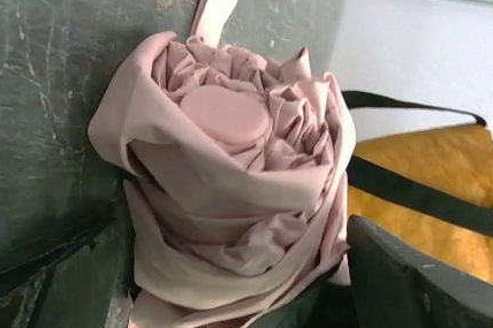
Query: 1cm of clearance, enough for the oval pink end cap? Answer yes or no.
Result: no
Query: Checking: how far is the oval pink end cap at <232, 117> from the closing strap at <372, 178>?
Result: Close to 38.4cm.
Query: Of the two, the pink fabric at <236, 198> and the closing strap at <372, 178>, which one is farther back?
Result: The closing strap, it's more distant.
